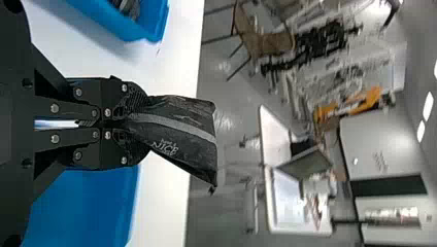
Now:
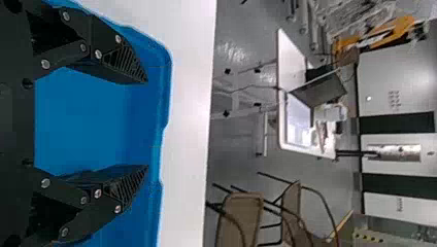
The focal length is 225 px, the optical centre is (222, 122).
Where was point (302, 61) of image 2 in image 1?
[285, 134]
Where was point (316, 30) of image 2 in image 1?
[297, 100]
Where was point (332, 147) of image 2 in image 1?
[327, 219]
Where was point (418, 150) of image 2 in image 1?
[416, 214]
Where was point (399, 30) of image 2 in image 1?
[370, 99]
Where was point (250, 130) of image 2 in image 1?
[239, 202]
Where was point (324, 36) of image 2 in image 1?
[305, 105]
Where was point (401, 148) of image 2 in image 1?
[399, 213]
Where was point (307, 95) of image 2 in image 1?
[294, 168]
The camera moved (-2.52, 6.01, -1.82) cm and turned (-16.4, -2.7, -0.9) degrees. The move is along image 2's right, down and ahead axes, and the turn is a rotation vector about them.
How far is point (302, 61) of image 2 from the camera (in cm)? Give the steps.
In image 1: (285, 134)
Lens distortion: small
Without the rotation = (285, 134) rotated by (16.4, 2.7, 0.9) degrees = (299, 69)
Parallax in y = 69 - 61 = 8 px, too small to triangulate
Estimated depth: about 135.6 cm
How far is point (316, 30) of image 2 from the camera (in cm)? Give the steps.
In image 1: (297, 100)
Lens distortion: small
Without the rotation = (297, 100) rotated by (16.4, 2.7, 0.9) degrees = (316, 32)
Parallax in y = 32 - 30 = 2 px, too small to triangulate
Estimated depth: about 432.9 cm
